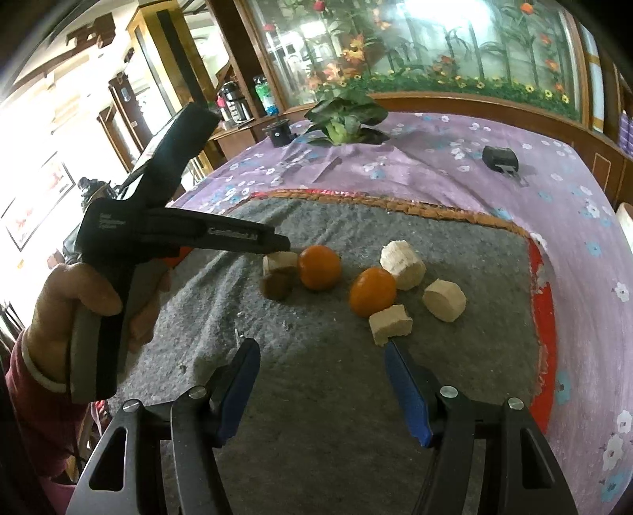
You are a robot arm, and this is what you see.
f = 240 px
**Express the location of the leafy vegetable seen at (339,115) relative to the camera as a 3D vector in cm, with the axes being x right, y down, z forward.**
3.6, -29.4, 35.8

